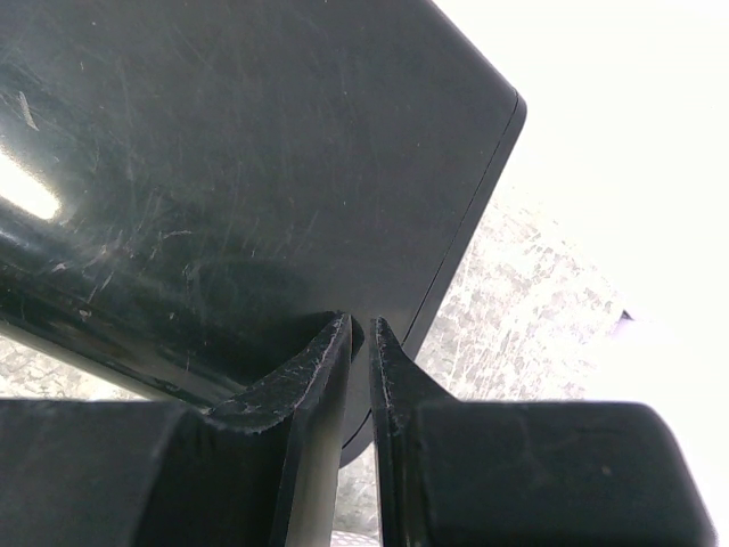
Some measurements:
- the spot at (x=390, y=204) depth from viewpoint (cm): 16.3
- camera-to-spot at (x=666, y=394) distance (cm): 46.8
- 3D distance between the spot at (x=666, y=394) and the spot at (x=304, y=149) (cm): 49.1
